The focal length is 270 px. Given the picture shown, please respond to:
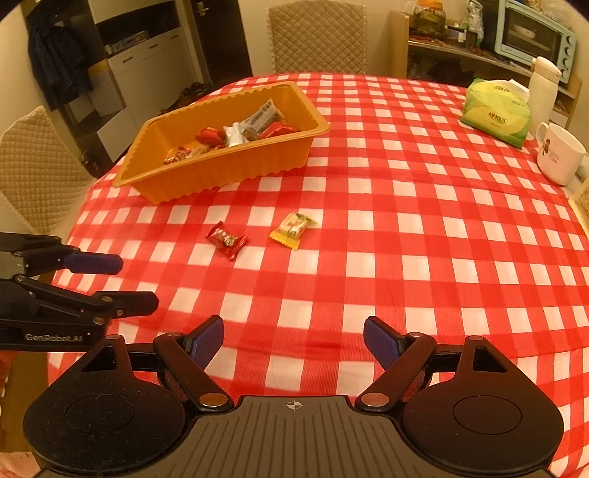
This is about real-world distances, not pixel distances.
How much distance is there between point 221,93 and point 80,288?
1.805 feet

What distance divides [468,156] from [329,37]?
3.208 ft

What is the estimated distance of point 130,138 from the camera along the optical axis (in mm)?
1920

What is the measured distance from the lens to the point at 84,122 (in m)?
1.662

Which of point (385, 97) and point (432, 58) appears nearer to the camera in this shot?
point (385, 97)

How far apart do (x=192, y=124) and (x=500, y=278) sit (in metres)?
0.506

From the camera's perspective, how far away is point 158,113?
218.9 centimetres

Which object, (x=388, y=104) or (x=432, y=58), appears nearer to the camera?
(x=388, y=104)

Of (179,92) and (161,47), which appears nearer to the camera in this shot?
(161,47)

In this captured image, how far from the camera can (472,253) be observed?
25.0 cm

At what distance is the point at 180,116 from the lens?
0.410 meters

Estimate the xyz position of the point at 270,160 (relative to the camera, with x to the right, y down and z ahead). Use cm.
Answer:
(-2.8, -11.6, 32.5)

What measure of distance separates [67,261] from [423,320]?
0.305 metres

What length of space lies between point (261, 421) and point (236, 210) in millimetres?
288

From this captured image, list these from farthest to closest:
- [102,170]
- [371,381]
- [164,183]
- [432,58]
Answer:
[102,170]
[432,58]
[164,183]
[371,381]

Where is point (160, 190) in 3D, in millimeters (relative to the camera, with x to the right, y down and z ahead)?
(-171, -83, 321)

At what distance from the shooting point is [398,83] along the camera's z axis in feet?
1.766

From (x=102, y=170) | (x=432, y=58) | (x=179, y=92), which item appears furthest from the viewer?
(x=179, y=92)

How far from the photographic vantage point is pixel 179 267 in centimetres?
28.3

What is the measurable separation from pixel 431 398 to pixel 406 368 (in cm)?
1.6

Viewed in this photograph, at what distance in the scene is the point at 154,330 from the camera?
237 mm

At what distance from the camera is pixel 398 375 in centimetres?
6.8

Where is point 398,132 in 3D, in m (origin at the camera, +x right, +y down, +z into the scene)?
(0.171, -0.198, 0.395)
